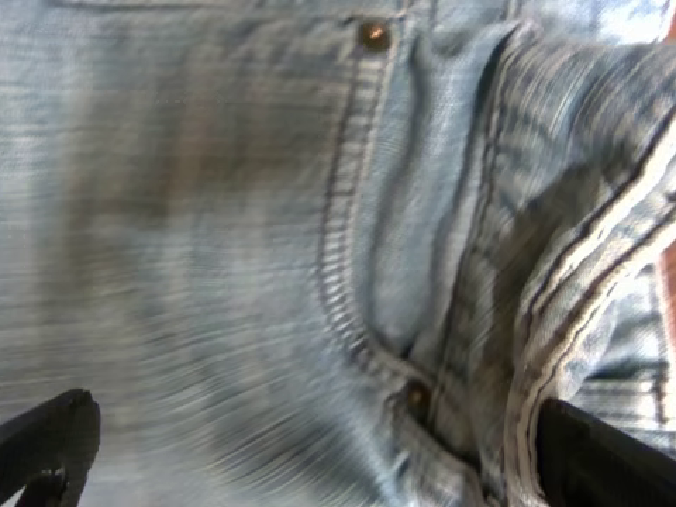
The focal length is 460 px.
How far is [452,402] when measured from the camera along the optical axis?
7.61 inches

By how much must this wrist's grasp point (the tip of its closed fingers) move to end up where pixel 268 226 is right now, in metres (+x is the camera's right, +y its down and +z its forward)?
(-0.022, -0.045, 0.082)

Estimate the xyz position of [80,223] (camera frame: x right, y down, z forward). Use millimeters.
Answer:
(-93, -11, 161)

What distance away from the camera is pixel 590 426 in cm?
8.0

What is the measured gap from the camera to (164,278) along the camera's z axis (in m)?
0.174

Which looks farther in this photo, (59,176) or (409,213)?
(409,213)

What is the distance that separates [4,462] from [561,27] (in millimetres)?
199

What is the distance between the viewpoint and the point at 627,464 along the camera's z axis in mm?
69

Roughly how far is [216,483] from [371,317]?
0.333 feet

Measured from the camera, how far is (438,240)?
0.192 m

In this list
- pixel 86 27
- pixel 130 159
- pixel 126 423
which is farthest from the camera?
pixel 126 423

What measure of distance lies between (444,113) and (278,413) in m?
0.144

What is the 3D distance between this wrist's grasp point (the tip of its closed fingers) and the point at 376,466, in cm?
13.2

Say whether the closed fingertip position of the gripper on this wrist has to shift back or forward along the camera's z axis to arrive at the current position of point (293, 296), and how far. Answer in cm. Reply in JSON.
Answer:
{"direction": "forward", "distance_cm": 9.4}

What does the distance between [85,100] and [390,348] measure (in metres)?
0.151

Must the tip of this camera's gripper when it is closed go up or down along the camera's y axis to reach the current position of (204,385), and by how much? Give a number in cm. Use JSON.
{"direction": "down", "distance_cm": 2.1}

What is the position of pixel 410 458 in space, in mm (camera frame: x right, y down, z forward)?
(32, 92, 205)

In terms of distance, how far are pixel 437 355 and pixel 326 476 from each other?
7.7 centimetres

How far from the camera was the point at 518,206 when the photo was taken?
182 millimetres

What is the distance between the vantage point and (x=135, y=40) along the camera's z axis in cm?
14.0

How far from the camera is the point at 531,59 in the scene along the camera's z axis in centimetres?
16.9

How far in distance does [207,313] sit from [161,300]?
19 mm

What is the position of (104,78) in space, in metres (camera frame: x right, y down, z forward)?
(-0.074, -0.056, 0.142)

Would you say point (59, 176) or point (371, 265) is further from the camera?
point (371, 265)

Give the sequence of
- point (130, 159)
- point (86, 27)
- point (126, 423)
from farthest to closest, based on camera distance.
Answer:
point (126, 423) → point (130, 159) → point (86, 27)

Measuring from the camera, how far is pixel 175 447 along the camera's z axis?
19.1 centimetres

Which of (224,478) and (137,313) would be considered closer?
(137,313)
